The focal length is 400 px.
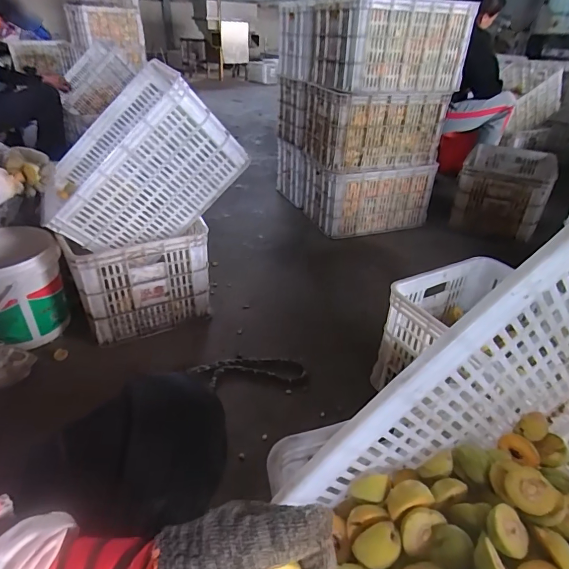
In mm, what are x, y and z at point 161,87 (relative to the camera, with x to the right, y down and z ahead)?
(-346, -553, 1133)

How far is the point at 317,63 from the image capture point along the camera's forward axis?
4.729ft

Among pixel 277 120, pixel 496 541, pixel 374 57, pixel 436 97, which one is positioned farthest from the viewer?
pixel 277 120

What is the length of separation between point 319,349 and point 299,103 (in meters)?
1.058

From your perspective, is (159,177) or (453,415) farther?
(159,177)

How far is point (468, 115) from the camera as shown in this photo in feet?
6.686

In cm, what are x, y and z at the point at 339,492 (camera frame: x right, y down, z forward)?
(6.3, 24.1, 46.7)

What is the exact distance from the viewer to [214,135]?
1.052 m

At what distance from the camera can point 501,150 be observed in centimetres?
201.7

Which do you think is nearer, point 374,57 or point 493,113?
point 374,57

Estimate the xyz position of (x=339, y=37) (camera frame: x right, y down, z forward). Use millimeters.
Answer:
(178, -797, 1298)

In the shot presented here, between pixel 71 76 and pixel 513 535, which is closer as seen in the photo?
pixel 513 535

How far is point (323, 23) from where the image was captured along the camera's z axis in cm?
129.5

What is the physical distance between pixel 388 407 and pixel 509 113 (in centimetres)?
237.4

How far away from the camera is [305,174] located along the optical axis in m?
1.818

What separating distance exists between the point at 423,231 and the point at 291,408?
112.0cm

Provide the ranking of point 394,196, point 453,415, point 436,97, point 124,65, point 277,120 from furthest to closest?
point 124,65, point 277,120, point 394,196, point 436,97, point 453,415

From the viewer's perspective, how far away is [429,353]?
1.334 feet

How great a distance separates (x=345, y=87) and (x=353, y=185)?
368 mm

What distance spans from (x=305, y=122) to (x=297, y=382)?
1.097 metres

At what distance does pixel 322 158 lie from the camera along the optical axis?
1650mm

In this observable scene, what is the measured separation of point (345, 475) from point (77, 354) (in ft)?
2.870

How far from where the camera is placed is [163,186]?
1.055m
